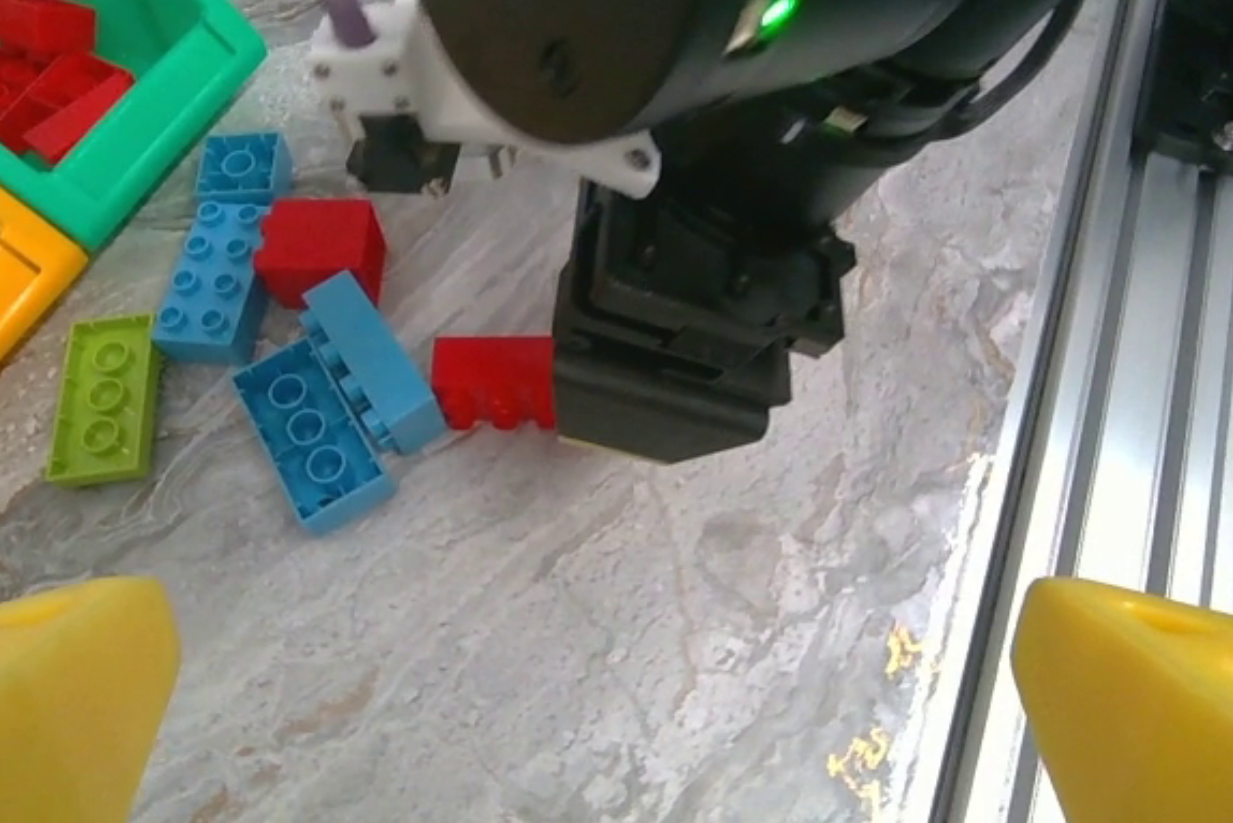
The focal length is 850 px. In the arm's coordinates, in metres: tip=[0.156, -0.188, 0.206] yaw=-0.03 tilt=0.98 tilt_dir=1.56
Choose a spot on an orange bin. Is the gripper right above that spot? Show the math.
Orange bin: at (22, 265)
Where the gripper would land: (608, 744)
Gap right in the image ≈ -0.211 m
Gap up in the image ≈ 0.152 m
Image right, in the arm's axes = (cos(yaw), sin(yaw)) = (cos(-0.03), sin(-0.03)) = (1.000, -0.030)
Image up, in the arm's axes = (-sin(yaw), cos(yaw)) = (0.030, 1.000)
Move = gap right * image right + gap up * image up = -0.211 * (1.000, -0.030) + 0.152 * (0.030, 1.000) = (-0.206, 0.158) m
Goal = tip + move = (0.156, -0.188) + (-0.206, 0.158) = (-0.050, -0.030) m
Length of the move = sqrt((-0.206)^2 + 0.158^2) = 0.260 m
Lined up (within 0.02 m)? 0.260 >= 0.02, so no
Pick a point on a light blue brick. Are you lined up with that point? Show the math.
Light blue brick: at (213, 308)
Where the gripper would land: (608, 744)
Gap right in the image ≈ -0.144 m
Gap up in the image ≈ 0.142 m
Image right, in the arm's axes = (cos(yaw), sin(yaw)) = (cos(-0.03), sin(-0.03)) = (1.000, -0.030)
Image up, in the arm's axes = (-sin(yaw), cos(yaw)) = (0.030, 1.000)
Move = gap right * image right + gap up * image up = -0.144 * (1.000, -0.030) + 0.142 * (0.030, 1.000) = (-0.140, 0.146) m
Goal = tip + move = (0.156, -0.188) + (-0.140, 0.146) = (0.016, -0.042) m
Length of the move = sqrt((-0.140)^2 + 0.146^2) = 0.202 m
Lined up (within 0.02 m)? 0.202 >= 0.02, so no
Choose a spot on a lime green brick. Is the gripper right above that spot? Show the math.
Lime green brick: at (108, 405)
Where the gripper would land: (608, 744)
Gap right in the image ≈ -0.181 m
Gap up in the image ≈ 0.109 m
Image right, in the arm's axes = (cos(yaw), sin(yaw)) = (cos(-0.03), sin(-0.03)) = (1.000, -0.030)
Image up, in the arm's axes = (-sin(yaw), cos(yaw)) = (0.030, 1.000)
Move = gap right * image right + gap up * image up = -0.181 * (1.000, -0.030) + 0.109 * (0.030, 1.000) = (-0.178, 0.114) m
Goal = tip + move = (0.156, -0.188) + (-0.178, 0.114) = (-0.022, -0.074) m
Length of the move = sqrt((-0.178)^2 + 0.114^2) = 0.211 m
Lined up (within 0.02 m)? 0.211 >= 0.02, so no
